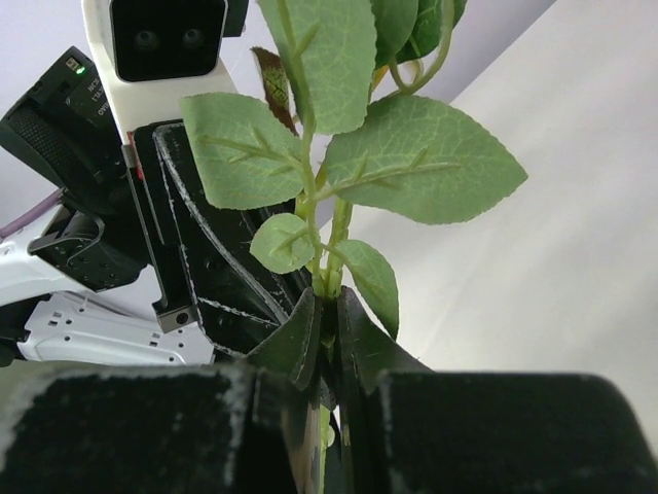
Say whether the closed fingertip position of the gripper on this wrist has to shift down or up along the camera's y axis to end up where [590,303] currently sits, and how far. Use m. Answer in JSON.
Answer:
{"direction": "down", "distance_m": 0.034}

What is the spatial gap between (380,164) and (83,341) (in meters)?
0.445

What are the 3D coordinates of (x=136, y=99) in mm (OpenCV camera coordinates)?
(-81, -62, 164)

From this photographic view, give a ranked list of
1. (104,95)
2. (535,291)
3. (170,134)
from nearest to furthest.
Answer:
(170,134) → (104,95) → (535,291)

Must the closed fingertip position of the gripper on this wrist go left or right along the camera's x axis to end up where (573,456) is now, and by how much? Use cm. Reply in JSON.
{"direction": "right", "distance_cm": 1.9}

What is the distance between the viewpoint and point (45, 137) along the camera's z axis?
20.4cm

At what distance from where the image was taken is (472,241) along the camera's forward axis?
50.5 cm

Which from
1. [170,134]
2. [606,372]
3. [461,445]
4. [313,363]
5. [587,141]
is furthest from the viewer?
[587,141]

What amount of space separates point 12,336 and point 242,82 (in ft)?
1.455

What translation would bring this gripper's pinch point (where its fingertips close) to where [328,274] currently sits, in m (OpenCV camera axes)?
(0.000, -0.009, -0.022)

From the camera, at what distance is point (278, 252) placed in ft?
0.425

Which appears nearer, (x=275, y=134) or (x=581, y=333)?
(x=275, y=134)

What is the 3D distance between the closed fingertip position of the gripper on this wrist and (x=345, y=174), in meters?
0.053

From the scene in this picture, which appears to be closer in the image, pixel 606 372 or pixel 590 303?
pixel 606 372

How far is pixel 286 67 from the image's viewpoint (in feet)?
0.327

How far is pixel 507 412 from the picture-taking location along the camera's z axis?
3.1cm

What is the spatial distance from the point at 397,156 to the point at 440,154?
0.46 inches

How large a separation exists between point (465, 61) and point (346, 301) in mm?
687

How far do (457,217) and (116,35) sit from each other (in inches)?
5.53

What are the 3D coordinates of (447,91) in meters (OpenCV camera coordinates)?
(0.199, -0.276, 0.698)

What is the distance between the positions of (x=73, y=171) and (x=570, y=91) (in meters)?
0.575

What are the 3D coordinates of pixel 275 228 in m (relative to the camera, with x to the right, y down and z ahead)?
(-0.019, -0.007, 0.128)

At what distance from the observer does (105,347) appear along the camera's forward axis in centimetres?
43.7

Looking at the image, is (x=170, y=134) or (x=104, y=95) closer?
(x=170, y=134)

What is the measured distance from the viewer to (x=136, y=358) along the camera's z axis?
17.47 inches

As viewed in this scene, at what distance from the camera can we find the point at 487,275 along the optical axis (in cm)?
46.6

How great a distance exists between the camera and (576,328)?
37.3cm
